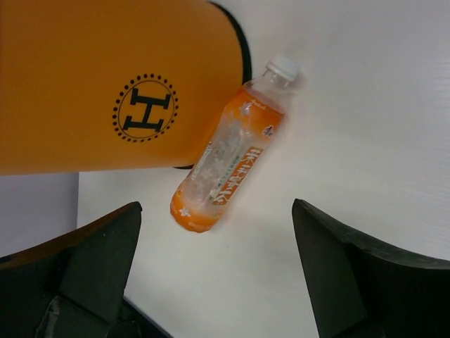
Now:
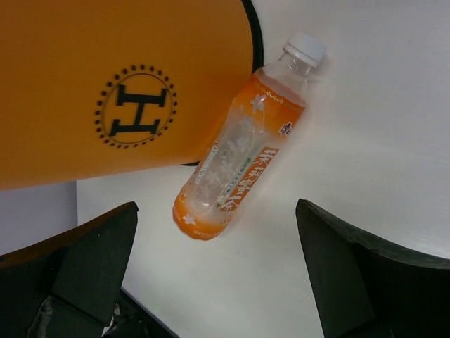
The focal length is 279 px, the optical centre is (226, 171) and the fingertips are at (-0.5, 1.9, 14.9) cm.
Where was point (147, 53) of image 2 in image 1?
[155, 64]
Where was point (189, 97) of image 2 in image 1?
[188, 103]
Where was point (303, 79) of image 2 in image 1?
[282, 92]
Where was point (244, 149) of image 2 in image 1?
[233, 148]
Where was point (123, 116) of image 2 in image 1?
[134, 114]
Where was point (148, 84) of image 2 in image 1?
[156, 90]
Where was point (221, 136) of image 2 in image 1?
[214, 138]
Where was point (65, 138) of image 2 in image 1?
[88, 127]
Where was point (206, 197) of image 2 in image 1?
[200, 191]
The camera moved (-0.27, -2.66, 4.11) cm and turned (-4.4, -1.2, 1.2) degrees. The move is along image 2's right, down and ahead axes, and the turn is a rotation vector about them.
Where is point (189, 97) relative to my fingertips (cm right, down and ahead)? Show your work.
Same point in image 1: (188, 103)
Lens distortion: small
Corrected for the turn = (188, 103) rotated by (4.4, 1.2, -1.2) degrees = (192, 81)
Shift in y = 81 − 97 = -16 px
Pixels from centre = 81 − 171 = -90 px
Depth = (focal length × move down − pixels from centre × move ahead) ÷ shift = (279 × (-2.66) − (-90) × 4.11) ÷ (-16) = (-742.14 − (-369.9)) ÷ (-16) = -372.24 ÷ (-16) = 23.3 cm
Right of the camera = (x − centre x) × depth ÷ focal length = (189 − 226) × 23.3 ÷ 279 = -3.1 cm
Down from the camera = (y − centre y) × depth ÷ focal length = (97 − 171) × 23.3 ÷ 279 = -6.2 cm
From the fingertips = (right, down, depth) − fingertips = (-3.1, -6.2, 23.3) − (-0.5, 1.9, 14.9) = (-2.6, -8.1, 8.4) cm
Between the fingers? no
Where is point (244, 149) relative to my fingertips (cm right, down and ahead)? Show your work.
Same point in image 1: (233, 148)
Lens distortion: small
Corrected for the turn = (233, 148) rotated by (4.4, 1.2, -1.2) degrees = (238, 126)
Shift in y = 126 − 149 = -23 px
Pixels from centre = 126 − 171 = -45 px
Depth = (focal length × move down − pixels from centre × move ahead) ÷ shift = (279 × (-2.66) − (-45) × 4.11) ÷ (-23) = (-742.14 − (-184.95)) ÷ (-23) = -557.19 ÷ (-23) = 24.2 cm
Right of the camera = (x − centre x) × depth ÷ focal length = (244 − 226) × 24.2 ÷ 279 = 1.6 cm
Down from the camera = (y − centre y) × depth ÷ focal length = (149 − 171) × 24.2 ÷ 279 = -1.9 cm
From the fingertips = (right, down, depth) − fingertips = (1.6, -1.9, 24.2) − (-0.5, 1.9, 14.9) = (2.1, -3.8, 9.3) cm
Between the fingers? no
